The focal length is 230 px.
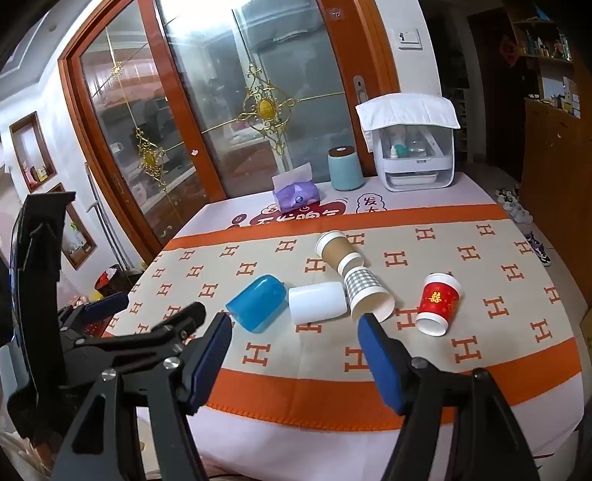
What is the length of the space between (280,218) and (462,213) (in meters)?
0.534

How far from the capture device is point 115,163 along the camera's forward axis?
101.7 cm

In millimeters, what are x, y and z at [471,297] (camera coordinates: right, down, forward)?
(312, 94, 317)

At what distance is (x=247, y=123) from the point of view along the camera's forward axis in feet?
2.656

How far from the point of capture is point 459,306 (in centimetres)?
31.3

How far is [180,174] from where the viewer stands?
1043 millimetres

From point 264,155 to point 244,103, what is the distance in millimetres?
232

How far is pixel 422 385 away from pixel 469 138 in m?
3.194

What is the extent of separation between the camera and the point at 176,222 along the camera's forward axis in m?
1.241

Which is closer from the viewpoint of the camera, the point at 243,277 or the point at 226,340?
the point at 226,340

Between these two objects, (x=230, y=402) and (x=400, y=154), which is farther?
(x=400, y=154)

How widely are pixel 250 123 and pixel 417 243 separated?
2.375ft

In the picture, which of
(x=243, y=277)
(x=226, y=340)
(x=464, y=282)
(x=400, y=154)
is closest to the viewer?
(x=226, y=340)

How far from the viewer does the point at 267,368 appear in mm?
327

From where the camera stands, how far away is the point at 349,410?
0.797ft

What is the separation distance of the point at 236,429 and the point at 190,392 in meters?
0.291

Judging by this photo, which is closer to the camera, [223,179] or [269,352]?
[269,352]

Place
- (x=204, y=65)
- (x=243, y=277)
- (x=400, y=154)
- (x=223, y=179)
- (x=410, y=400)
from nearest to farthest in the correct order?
(x=410, y=400) → (x=243, y=277) → (x=400, y=154) → (x=204, y=65) → (x=223, y=179)

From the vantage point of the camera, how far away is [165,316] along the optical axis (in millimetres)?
482

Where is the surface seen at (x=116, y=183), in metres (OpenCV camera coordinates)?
(-1.106, -0.371, 1.087)

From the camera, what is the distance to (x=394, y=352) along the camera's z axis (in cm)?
8.4

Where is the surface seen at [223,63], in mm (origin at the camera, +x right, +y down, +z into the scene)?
(-273, -681, 663)

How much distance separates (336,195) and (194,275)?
505 mm
